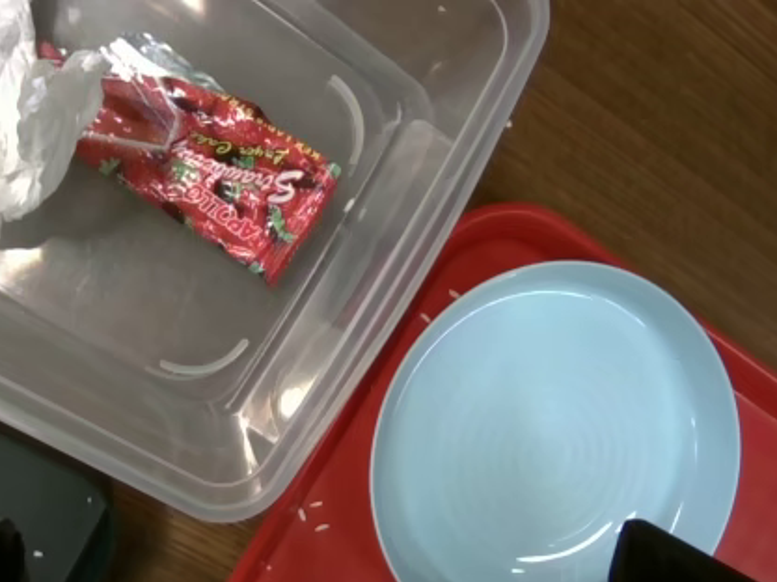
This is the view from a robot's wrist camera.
<question>Which side should I shove the light blue plate at (559, 431) from, left or right, so it slides out of the frame across the closer side edge?</question>
<answer>left</answer>
<question>Relative to the red wrapper, does the gripper go away from or toward it when sliding slightly left in the camera's view?</question>
<answer>toward</answer>
<question>Should a hand pushing the red wrapper toward the gripper rest on its left side, camera's view?</question>
<answer>yes</answer>
